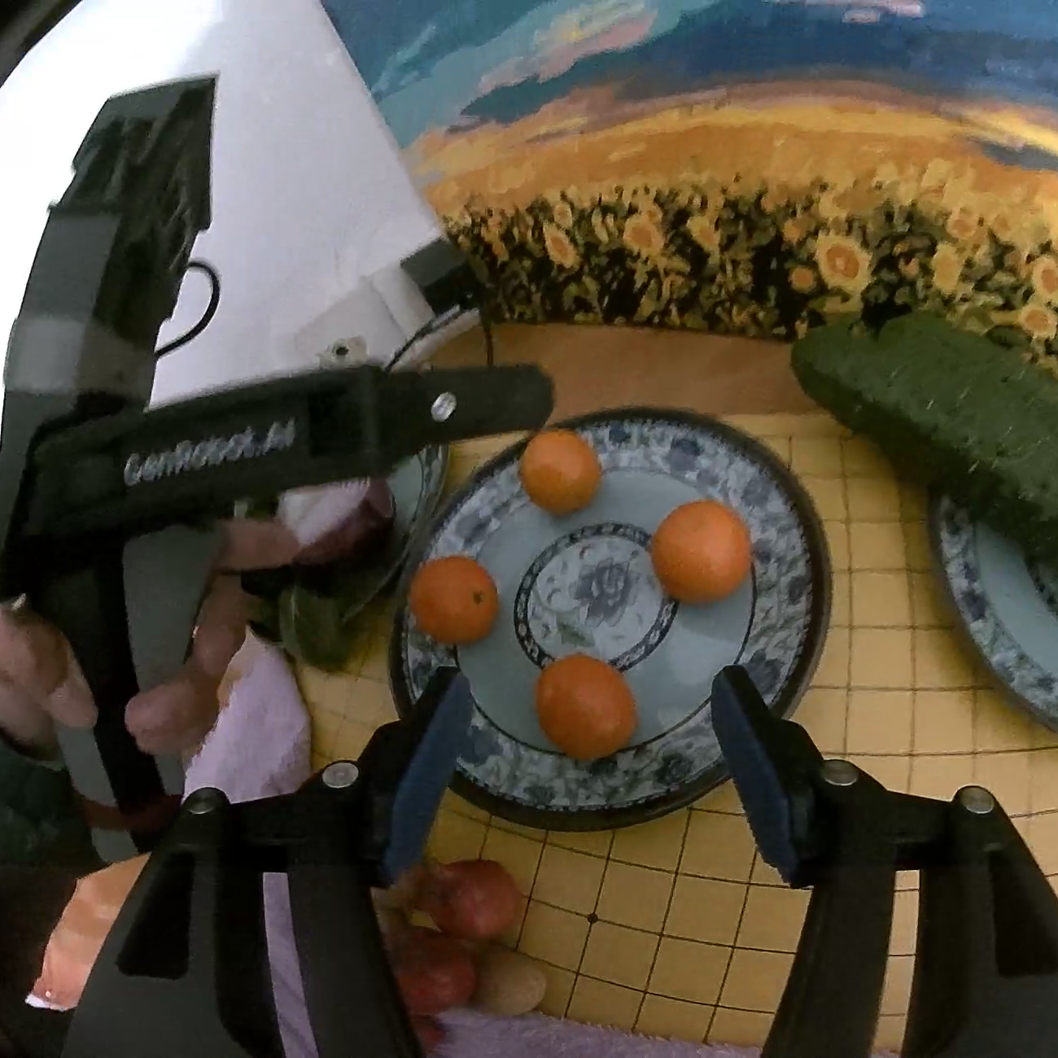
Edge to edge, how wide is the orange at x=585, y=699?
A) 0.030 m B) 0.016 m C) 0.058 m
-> A
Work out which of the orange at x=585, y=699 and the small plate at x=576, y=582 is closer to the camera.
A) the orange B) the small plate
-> A
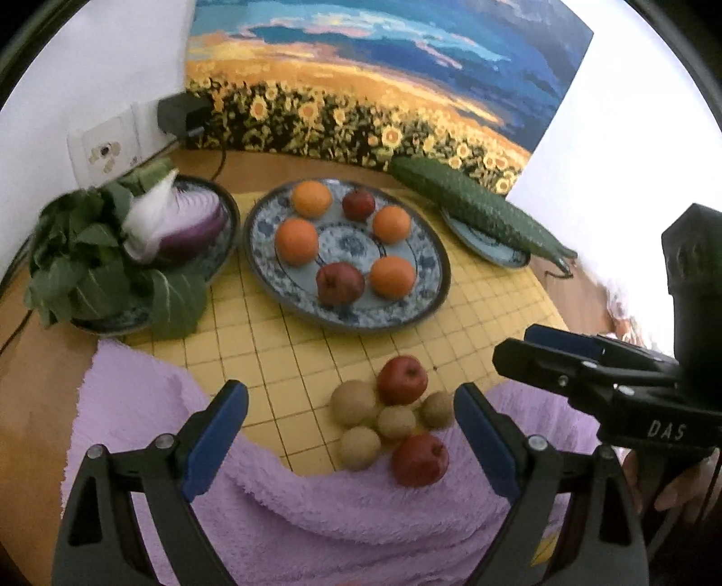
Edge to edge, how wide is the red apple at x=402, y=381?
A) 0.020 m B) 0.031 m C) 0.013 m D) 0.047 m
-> B
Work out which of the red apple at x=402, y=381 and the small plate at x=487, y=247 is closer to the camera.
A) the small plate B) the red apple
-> B
